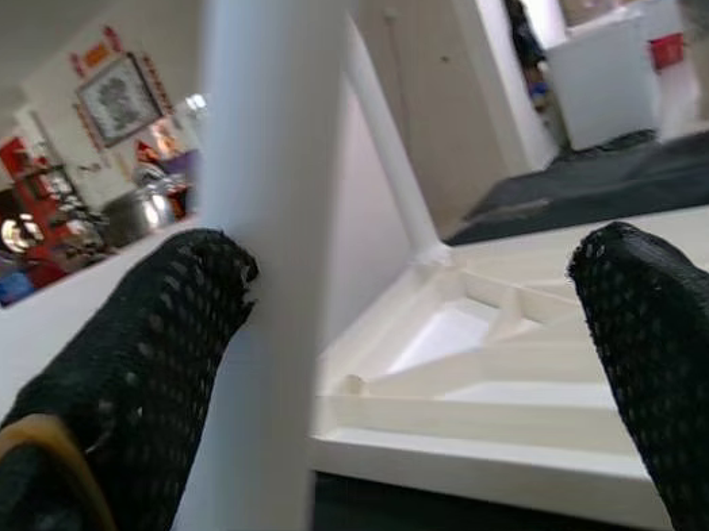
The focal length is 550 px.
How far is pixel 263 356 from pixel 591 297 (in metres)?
0.058

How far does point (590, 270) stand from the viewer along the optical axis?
92 millimetres

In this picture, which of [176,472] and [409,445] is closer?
[176,472]

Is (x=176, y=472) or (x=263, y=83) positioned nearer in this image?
(x=176, y=472)

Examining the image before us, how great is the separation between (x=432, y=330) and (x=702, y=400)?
1.629 feet

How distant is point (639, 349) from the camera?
0.254 ft

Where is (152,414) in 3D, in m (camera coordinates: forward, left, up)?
(0.065, 0.024, -0.017)

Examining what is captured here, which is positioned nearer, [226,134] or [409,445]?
[226,134]

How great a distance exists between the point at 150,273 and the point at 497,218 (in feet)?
2.828

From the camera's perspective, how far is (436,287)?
610mm

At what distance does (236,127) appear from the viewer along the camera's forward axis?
99 millimetres

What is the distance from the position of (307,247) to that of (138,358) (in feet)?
0.141

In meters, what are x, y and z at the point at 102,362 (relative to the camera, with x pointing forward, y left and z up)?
(0.062, 0.028, -0.011)

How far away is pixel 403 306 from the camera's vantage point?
60.6 centimetres

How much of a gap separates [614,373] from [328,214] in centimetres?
5.6

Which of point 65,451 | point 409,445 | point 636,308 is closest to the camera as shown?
point 65,451

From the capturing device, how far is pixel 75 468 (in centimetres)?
5.7

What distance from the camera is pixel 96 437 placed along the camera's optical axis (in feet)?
0.192

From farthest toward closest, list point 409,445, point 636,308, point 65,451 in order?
1. point 409,445
2. point 636,308
3. point 65,451

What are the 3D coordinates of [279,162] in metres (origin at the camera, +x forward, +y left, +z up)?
(0.098, 0.014, 0.019)

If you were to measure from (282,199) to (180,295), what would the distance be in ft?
0.100

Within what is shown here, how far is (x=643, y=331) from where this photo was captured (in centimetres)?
7.7

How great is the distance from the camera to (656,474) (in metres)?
0.075
